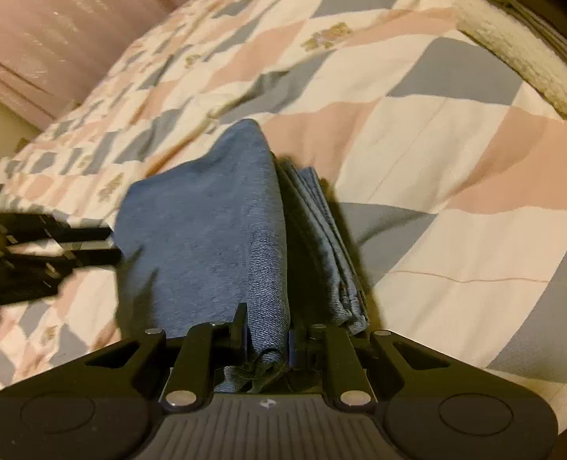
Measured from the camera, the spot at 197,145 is 16.2 inches away.
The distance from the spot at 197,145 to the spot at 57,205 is 23.1 inches.
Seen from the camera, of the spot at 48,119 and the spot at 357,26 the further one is the spot at 48,119.
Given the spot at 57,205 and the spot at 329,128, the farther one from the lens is the spot at 57,205.
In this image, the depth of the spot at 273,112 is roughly 13.8 inches.
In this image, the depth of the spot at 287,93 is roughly 14.3 inches.
